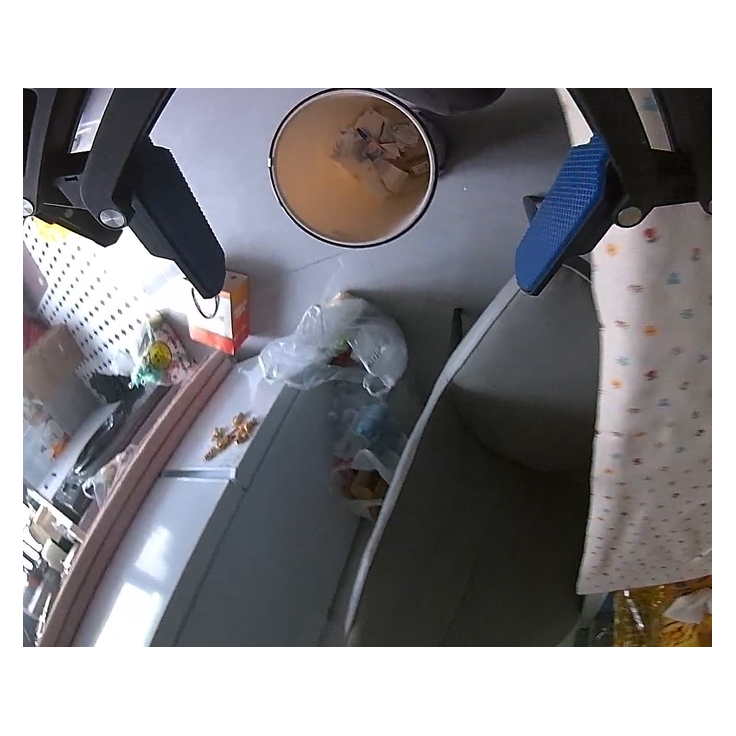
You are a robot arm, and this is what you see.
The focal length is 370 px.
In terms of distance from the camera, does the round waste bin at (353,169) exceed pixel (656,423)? Yes
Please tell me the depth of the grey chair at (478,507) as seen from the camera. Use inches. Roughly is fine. 24
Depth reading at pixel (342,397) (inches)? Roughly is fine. 44
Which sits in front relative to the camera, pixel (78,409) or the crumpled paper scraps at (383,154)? crumpled paper scraps at (383,154)
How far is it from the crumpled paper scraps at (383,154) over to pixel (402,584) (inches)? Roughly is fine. 29
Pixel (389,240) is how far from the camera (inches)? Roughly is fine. 20
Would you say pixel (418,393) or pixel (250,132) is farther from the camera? pixel (418,393)
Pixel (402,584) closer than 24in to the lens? Yes
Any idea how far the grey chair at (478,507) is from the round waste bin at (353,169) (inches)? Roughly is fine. 27
